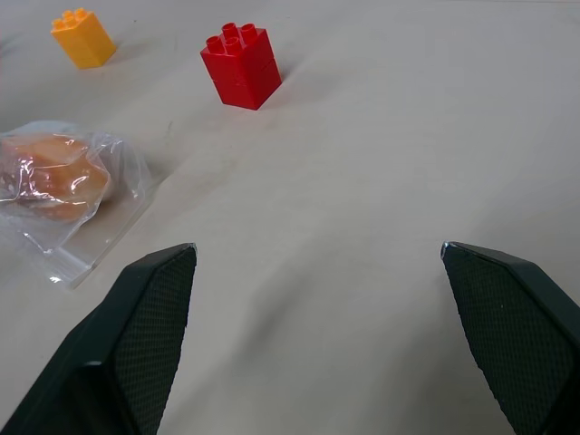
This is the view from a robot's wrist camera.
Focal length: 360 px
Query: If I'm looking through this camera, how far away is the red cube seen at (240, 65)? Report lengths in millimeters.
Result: 208 mm
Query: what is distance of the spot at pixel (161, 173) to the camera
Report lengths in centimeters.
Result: 20.7 cm
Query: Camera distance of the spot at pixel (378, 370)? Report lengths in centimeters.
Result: 11.0 cm
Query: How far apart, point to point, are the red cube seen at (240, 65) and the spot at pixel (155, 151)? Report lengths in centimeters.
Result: 7.4 cm
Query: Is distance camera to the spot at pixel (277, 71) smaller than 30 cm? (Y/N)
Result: Y
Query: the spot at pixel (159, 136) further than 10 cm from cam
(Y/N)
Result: Y
